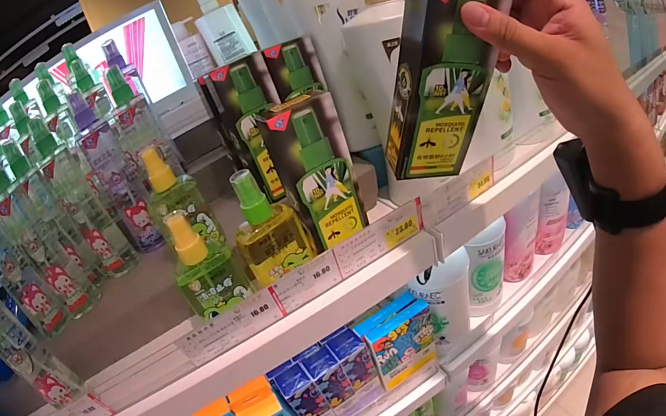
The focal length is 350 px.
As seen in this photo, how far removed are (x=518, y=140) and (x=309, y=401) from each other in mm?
424

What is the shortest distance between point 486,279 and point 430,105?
1.199 ft

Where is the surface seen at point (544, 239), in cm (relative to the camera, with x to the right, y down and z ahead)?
(40.2, 4.9, 57.9)

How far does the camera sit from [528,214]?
499mm

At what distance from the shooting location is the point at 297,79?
1.145 feet

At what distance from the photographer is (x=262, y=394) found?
1.234ft

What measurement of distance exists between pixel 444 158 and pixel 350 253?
0.376ft

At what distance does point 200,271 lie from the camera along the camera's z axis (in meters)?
0.263

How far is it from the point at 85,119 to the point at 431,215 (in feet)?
1.263

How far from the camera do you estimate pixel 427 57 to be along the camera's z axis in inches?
7.52

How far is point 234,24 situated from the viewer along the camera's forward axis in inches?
23.95

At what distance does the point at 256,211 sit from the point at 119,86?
0.721ft

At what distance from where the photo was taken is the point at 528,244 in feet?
1.751

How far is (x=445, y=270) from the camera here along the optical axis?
42.3 cm

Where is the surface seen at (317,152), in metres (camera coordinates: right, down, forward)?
(-0.012, -0.044, 0.276)

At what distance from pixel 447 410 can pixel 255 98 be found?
0.688 metres

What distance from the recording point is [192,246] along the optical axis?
258mm

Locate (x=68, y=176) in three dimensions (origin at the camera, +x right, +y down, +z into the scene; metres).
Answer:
(-0.286, -0.043, 0.303)
